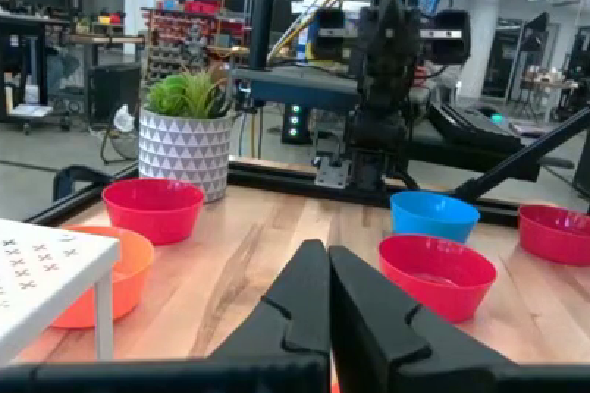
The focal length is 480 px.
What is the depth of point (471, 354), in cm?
6.1
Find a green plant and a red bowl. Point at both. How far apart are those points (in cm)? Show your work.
Green plant: at (185, 96), depth ≈ 76.5 cm
Red bowl: at (567, 236), depth ≈ 72.4 cm
Offset in the image plane ≈ 63.3 cm
Depth offset = 76.5 − 72.4 = 4.1 cm
Distance = √(offset in the image plane² + depth offset²) = √(63.3² + 4.1²) = 63.4 cm
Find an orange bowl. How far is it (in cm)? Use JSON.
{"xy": [135, 250], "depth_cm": 51.8}
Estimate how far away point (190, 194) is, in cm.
70.0
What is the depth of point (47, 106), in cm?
381.6
